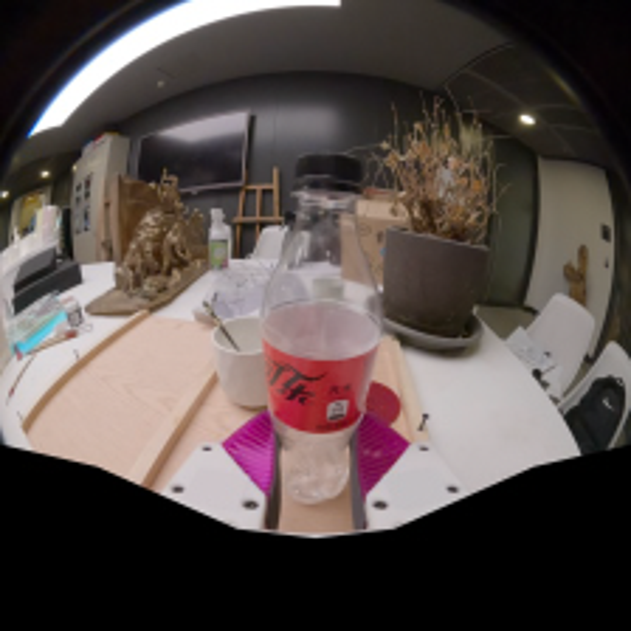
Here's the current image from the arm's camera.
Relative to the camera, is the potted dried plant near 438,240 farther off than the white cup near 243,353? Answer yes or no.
Yes.
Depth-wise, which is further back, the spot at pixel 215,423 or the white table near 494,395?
The white table near 494,395.
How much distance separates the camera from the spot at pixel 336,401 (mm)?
96 mm.
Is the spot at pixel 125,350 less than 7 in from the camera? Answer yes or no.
No.
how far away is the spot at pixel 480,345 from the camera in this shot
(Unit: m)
0.443 m.
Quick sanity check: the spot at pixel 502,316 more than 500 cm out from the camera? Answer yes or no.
No.
